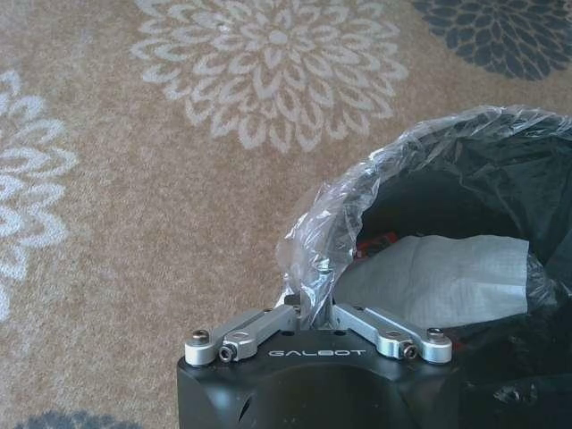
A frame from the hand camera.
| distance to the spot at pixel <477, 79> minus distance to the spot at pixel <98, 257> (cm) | 21.8 |
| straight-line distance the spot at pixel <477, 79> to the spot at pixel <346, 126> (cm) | 28.9 |
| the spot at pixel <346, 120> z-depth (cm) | 54.9 |
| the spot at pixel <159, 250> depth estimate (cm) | 43.0 |
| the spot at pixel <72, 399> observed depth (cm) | 36.2 |
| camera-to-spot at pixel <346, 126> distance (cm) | 54.5 |
